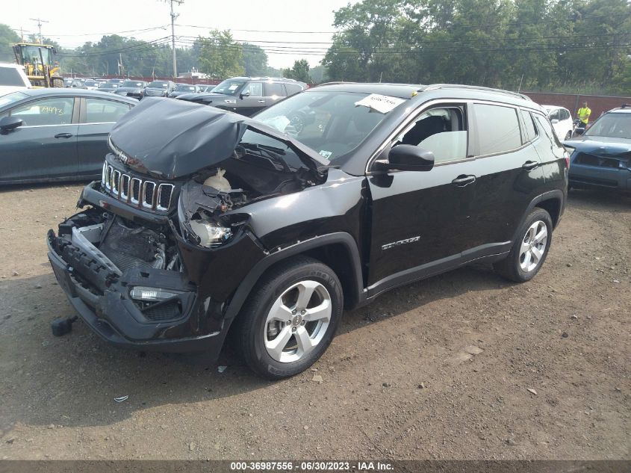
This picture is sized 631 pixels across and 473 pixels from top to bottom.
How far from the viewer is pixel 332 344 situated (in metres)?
3.67

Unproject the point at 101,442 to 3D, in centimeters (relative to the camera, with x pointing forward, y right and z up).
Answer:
(257, -115, -111)

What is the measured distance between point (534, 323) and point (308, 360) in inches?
87.4

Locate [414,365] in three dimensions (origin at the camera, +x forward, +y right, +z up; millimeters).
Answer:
(3494, 720, -938)

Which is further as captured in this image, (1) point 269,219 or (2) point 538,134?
(2) point 538,134

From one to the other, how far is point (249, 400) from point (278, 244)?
995 mm

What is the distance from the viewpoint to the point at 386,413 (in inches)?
117

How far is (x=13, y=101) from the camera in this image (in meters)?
7.00

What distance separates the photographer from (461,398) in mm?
3162

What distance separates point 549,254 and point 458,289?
1959mm

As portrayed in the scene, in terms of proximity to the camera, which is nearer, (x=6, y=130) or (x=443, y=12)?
(x=6, y=130)

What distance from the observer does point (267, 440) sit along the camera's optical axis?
8.75 feet

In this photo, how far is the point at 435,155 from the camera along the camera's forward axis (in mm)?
3820

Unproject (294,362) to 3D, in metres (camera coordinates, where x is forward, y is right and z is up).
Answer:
(3.21, -0.14, -0.85)

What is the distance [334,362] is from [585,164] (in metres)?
7.82

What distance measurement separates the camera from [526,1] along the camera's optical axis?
58.1 meters

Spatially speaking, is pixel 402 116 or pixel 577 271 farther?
pixel 577 271

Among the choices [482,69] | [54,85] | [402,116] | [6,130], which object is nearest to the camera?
[402,116]

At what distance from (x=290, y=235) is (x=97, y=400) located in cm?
153

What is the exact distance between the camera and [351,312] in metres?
4.21

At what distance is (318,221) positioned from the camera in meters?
3.06

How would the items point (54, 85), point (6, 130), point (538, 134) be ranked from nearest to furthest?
point (538, 134), point (6, 130), point (54, 85)

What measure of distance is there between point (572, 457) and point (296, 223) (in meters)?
2.07
